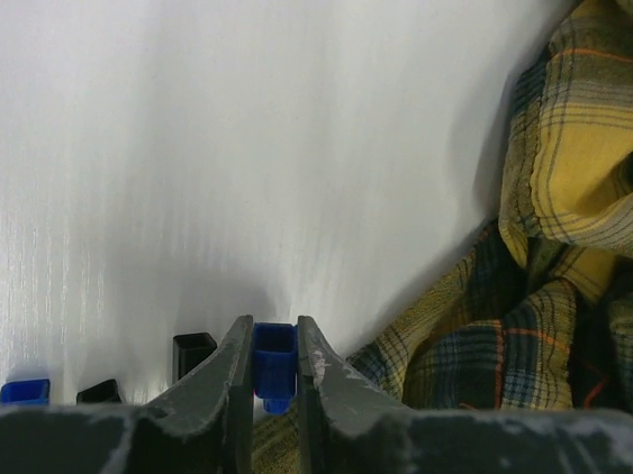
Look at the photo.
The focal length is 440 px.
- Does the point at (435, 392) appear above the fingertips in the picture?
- no
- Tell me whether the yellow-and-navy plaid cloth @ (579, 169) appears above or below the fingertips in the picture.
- above
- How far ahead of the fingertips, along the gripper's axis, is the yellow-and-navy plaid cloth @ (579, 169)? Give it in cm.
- ~3.7cm
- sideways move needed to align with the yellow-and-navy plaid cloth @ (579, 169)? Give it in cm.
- 10.2cm right
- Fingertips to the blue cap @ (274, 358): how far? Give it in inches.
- ~0.8in
